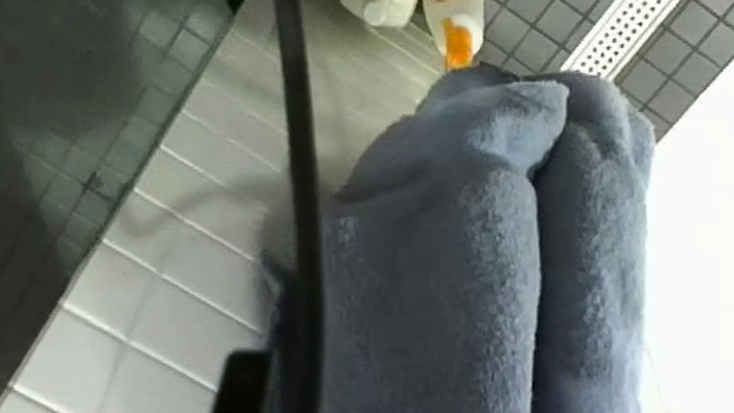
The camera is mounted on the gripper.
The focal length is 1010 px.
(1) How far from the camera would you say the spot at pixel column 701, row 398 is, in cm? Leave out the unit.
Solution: 96.8
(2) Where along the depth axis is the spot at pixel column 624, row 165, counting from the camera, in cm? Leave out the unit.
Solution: 71.3
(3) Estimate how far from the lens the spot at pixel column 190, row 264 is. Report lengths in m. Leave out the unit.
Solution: 0.627
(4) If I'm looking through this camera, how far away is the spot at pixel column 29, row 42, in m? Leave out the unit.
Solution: 1.448
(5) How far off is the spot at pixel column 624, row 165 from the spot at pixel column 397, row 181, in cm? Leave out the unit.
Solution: 18.1
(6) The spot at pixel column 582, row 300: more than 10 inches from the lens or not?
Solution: Yes.
